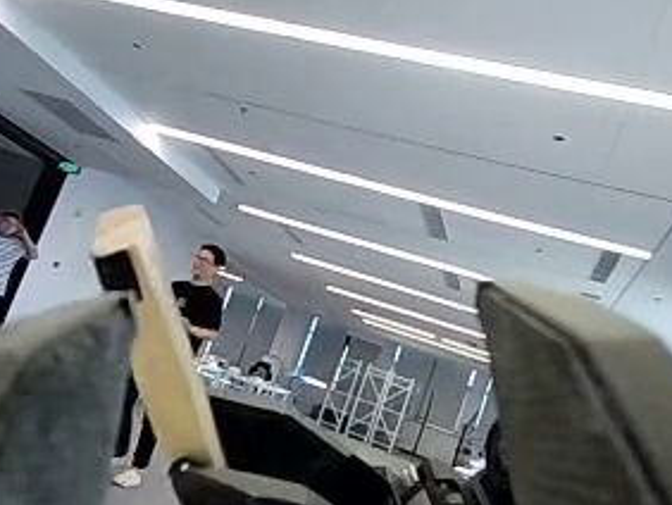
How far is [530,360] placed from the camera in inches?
3.16

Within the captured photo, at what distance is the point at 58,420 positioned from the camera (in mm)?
71

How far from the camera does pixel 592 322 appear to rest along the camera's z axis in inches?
3.03

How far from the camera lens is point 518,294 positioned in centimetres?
8.8

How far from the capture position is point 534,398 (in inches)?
3.11
